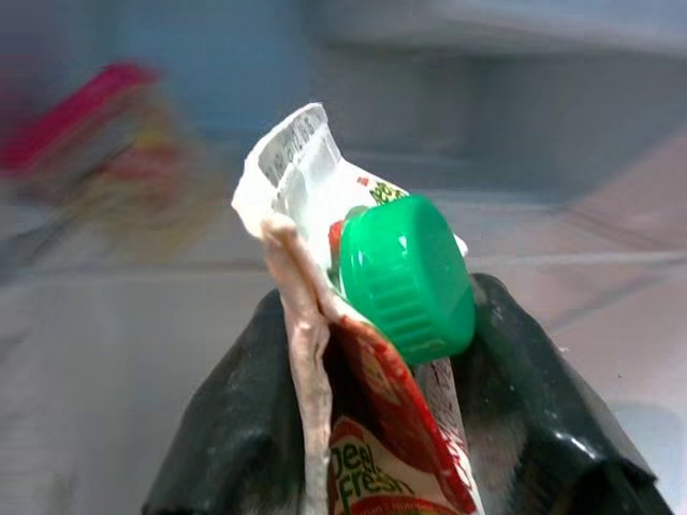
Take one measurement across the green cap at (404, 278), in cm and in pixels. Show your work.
True span ≈ 2.7 cm
Endpoints: (381, 206), (430, 359)
Span in the image = √((430 − 381)² + (359 − 206)²) = 161 px
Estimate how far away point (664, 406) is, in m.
0.262
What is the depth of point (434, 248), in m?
0.073
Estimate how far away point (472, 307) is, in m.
0.075
